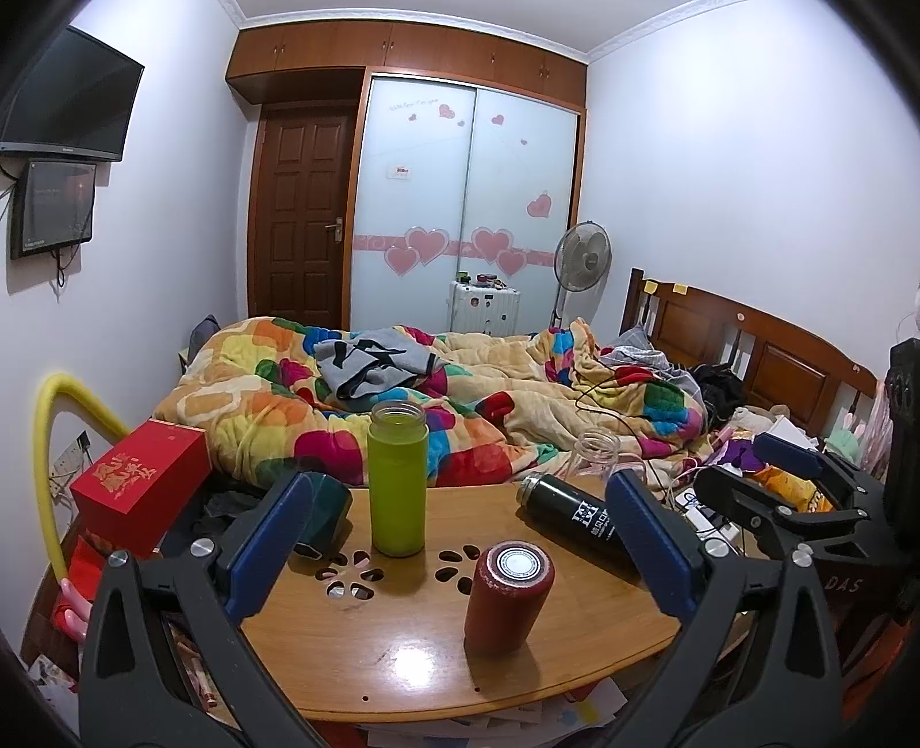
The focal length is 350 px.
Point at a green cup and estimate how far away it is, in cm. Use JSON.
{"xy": [397, 472], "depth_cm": 33.4}
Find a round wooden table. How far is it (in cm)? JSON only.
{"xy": [403, 662], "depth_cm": 24.4}
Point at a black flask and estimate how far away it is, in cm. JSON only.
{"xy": [575, 512], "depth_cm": 40.4}
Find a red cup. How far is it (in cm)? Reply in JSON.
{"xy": [509, 599], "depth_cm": 21.3}
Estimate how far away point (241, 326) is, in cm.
103.9
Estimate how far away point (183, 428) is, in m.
0.524
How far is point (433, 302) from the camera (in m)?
2.380
